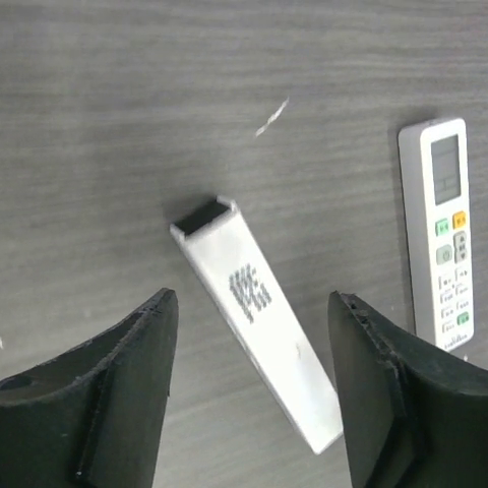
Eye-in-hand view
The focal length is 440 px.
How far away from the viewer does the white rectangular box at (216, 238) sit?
approx. 19.2 cm
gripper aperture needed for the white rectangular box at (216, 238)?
approx. 3.0 cm
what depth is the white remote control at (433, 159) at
approx. 24.7 cm
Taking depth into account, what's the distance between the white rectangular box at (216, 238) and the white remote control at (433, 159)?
approx. 13.6 cm
